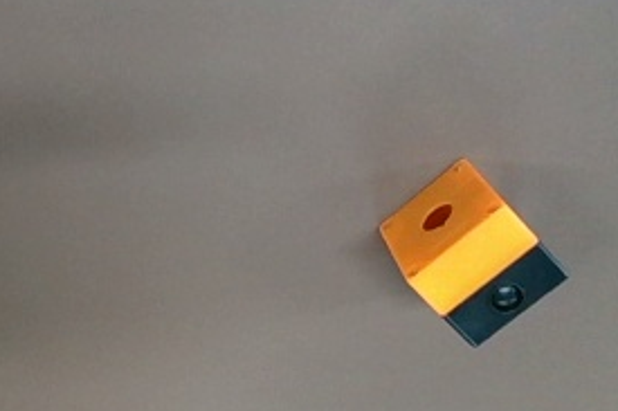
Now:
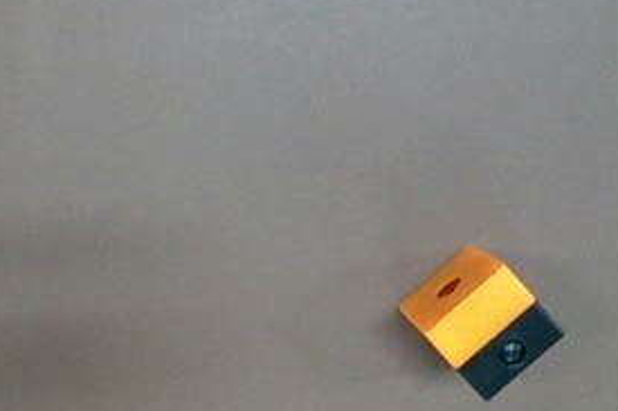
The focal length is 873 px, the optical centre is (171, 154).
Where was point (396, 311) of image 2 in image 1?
[376, 232]
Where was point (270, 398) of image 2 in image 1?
[235, 326]
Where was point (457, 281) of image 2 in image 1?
[447, 211]
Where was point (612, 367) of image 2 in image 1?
[615, 281]
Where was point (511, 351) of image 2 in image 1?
[505, 295]
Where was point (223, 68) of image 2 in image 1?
out of view
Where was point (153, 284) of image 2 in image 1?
[98, 213]
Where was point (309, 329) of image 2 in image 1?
[277, 254]
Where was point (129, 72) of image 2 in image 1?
out of view
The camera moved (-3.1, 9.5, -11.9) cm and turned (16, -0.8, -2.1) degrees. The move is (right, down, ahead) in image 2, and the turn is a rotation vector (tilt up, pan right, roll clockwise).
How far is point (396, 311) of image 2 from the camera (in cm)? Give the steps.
Same point in image 1: (376, 232)
Lens distortion: small
With the camera's turn undone = (376, 232) rotated by (-16, 0.8, 2.1) degrees = (396, 500)
Shift in y = 500 - 311 = 189 px
Pixels from centre = 500 - 154 = 346 px
Depth = (focal length × move down - pixels from centre × move ahead) / shift = (873 × 9.5 - 346 × (-11.9)) / 189 = (8293.5 - (-4117.4)) / 189 = 12410.9 / 189 = 65.7 cm
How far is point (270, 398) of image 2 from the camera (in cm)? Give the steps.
Same point in image 1: (235, 326)
Lens distortion: small
With the camera's turn undone = (235, 326) rotated by (-16, 0.8, 2.1) degrees = (243, 605)
Shift in y = 605 - 398 = 207 px
Pixels from centre = 605 - 154 = 451 px
Depth = (focal length × move down - pixels from centre × move ahead) / shift = (873 × 9.5 - 451 × (-11.9)) / 207 = (8293.5 - (-5366.9)) / 207 = 13660.4 / 207 = 66.0 cm
